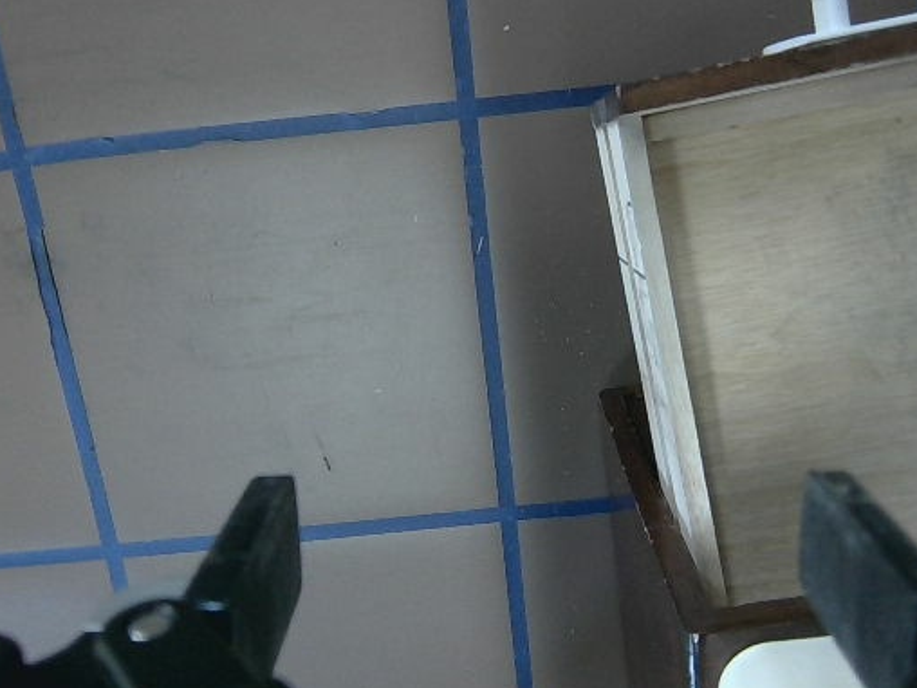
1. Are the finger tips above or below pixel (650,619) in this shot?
In the shot, the finger tips are above pixel (650,619).
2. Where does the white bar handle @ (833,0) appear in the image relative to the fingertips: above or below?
In the image, the white bar handle @ (833,0) is above the fingertips.
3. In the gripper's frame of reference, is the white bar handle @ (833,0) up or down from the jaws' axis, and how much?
The up/down offset of the white bar handle @ (833,0) from the tool axis, in the tool frame, is 10.5 centimeters up.
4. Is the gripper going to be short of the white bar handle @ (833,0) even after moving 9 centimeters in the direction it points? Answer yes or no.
Yes.
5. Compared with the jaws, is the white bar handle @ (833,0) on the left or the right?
To reach the white bar handle @ (833,0), the hand has to go right.
